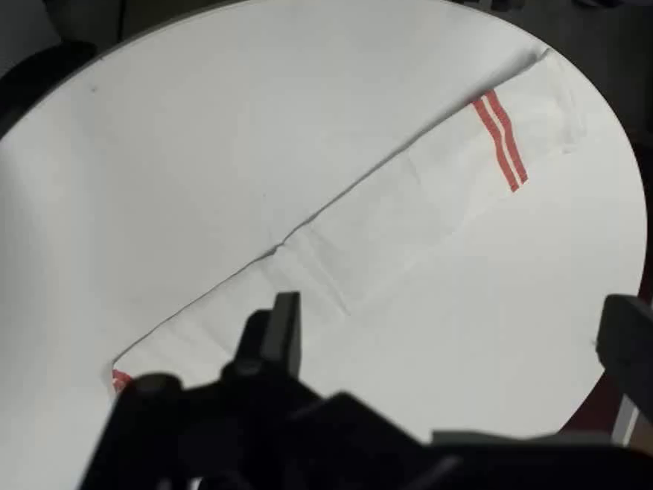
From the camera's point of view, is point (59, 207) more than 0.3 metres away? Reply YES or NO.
YES
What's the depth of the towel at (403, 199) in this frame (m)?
0.595
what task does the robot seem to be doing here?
folding a towel
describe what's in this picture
A white cloth with red stripes lies folded into a long strip on a round white table, with dark gripper parts in the foreground.
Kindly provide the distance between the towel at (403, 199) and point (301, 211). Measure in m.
0.113
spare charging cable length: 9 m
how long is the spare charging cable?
The spare charging cable is 9 m long.
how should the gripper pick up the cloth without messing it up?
Pinch it gently at an edge and lift slowly so the folds stay in place.
